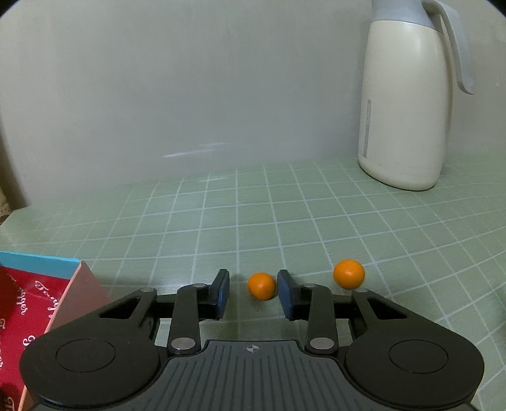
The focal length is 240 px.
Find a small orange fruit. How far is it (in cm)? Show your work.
Position in the image: (261, 283)
Endpoints: (261, 272), (261, 300)
Size in the image = 300 - 272 = 28 px
Physical size ≈ 1.9 cm
Depth = focal length × physical size / size in the image = 240 × 1.9 / 28 = 16.3 cm
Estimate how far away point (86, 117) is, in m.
0.302
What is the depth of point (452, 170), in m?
0.293
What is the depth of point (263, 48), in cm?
26.7
